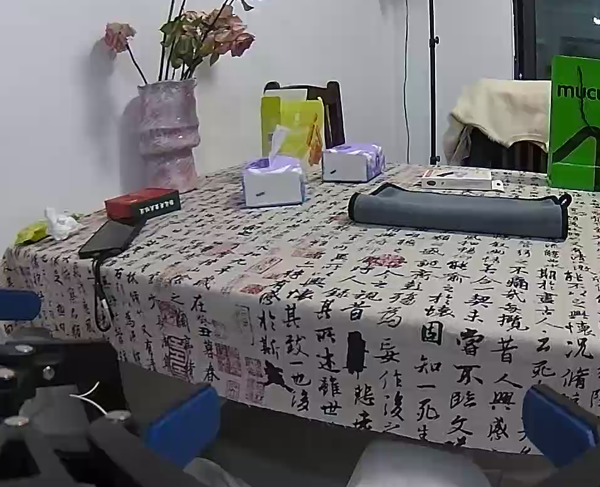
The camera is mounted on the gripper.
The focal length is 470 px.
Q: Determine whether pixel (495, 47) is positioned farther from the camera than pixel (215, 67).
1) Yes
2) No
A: 1
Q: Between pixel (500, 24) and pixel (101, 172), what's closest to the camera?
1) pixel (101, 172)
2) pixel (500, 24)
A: 1
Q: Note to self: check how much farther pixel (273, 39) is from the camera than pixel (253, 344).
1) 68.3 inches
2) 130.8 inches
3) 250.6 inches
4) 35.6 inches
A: 4
